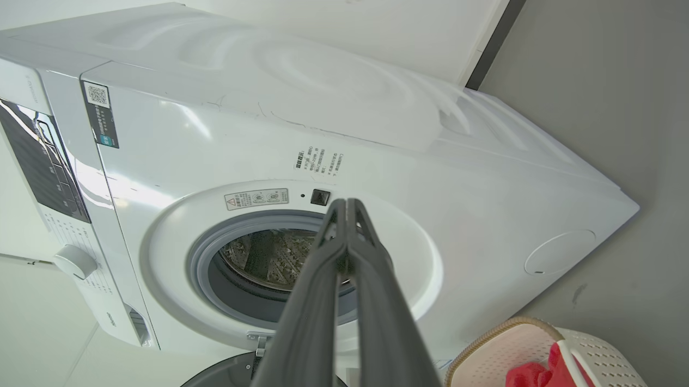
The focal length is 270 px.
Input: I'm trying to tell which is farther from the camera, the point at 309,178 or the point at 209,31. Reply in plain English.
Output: The more distant is the point at 209,31.
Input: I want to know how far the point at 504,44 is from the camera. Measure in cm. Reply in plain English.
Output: 77.0 cm.
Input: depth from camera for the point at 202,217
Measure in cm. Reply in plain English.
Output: The point at 202,217 sits about 36.1 cm away.
